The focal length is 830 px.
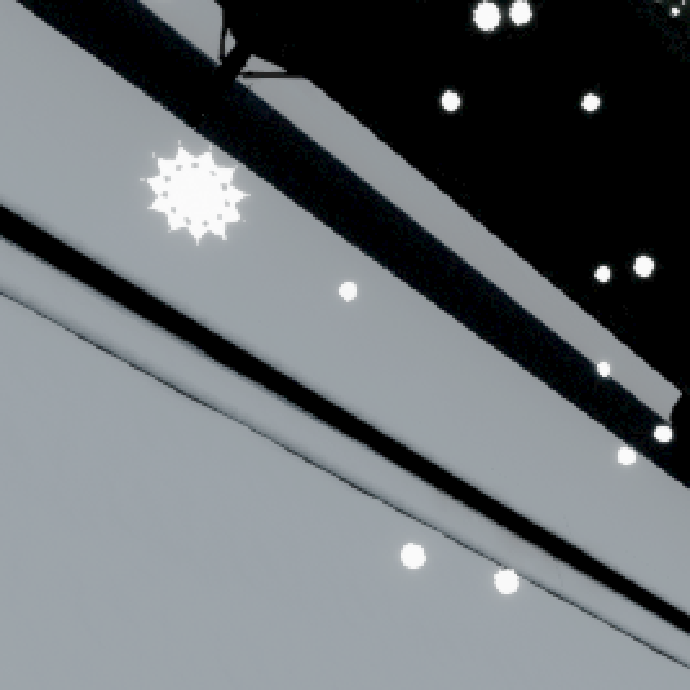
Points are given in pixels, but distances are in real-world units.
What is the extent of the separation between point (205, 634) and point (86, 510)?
78 centimetres

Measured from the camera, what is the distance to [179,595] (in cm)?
396

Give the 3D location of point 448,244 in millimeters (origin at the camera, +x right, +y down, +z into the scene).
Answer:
(1632, -1466, 12556)

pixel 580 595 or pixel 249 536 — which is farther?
pixel 580 595

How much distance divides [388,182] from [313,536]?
8.78 meters

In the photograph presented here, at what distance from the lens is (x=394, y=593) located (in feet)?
16.1

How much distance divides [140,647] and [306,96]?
10810 mm

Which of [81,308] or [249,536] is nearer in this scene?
[249,536]

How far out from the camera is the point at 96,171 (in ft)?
19.7

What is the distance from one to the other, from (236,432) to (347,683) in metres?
1.71

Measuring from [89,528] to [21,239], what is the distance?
1917mm

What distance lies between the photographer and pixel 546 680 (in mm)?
5182

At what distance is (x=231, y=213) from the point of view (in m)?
1.69

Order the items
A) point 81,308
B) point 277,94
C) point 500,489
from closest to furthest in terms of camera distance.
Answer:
point 81,308 → point 500,489 → point 277,94

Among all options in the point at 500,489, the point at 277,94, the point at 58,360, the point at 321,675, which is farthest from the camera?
the point at 277,94

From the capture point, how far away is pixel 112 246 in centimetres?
533

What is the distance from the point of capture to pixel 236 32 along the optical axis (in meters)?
8.73

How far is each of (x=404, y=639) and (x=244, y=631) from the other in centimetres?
108

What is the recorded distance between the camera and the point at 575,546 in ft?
21.0

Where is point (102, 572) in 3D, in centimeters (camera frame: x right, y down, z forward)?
(-100, 100, 381)

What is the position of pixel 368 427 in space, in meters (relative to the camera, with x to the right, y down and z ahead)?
(0.20, 0.59, 5.78)

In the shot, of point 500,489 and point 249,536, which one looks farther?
point 500,489

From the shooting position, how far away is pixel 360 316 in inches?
277
